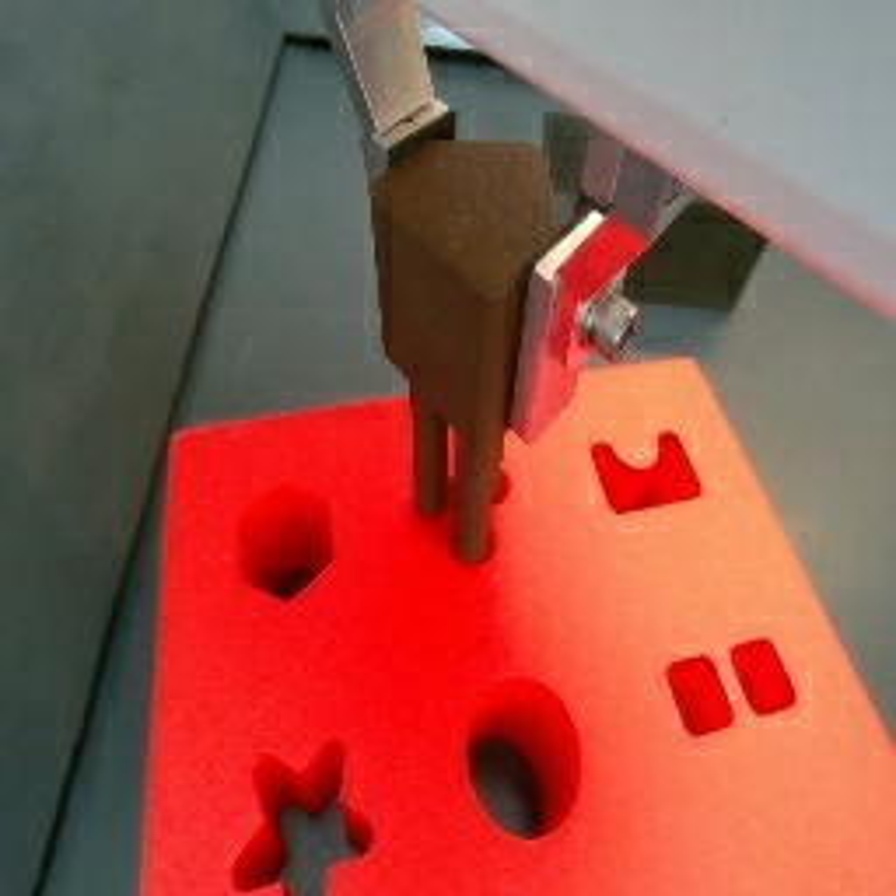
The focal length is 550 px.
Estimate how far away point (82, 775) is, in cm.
19.7
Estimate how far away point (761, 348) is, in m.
0.338
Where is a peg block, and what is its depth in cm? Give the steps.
Position in the image: (337, 666)
Edge pixels: (162, 628), (831, 628)
Size in pixels = 831 - 162 = 669 px
Actual size ≈ 23.0 cm
Distance = focal length * actual size / size in pixels = 550 * 23.0 / 669 = 18.9 cm
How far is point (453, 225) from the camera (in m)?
0.122
